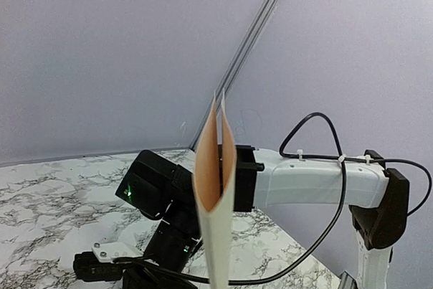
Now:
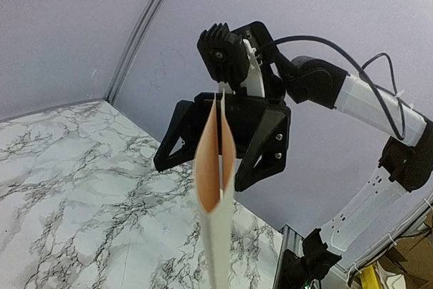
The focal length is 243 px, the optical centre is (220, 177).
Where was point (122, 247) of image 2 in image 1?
[200, 268]
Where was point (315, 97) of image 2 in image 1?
moved
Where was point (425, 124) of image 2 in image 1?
moved
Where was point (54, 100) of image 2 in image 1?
[147, 144]
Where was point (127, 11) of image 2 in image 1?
[211, 74]
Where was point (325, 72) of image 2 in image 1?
moved
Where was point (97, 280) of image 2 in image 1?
hidden
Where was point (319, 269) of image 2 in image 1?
out of view
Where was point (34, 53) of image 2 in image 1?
[135, 103]
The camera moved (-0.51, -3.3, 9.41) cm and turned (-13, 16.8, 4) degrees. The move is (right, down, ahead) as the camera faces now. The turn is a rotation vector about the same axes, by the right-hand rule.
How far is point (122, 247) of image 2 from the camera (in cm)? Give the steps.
In image 1: (200, 268)
Lens distortion: too large to triangulate
Depth ~ 37.4 cm
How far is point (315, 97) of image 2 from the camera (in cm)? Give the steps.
In image 1: it moved, so can't triangulate
Depth ~ 28.3 cm
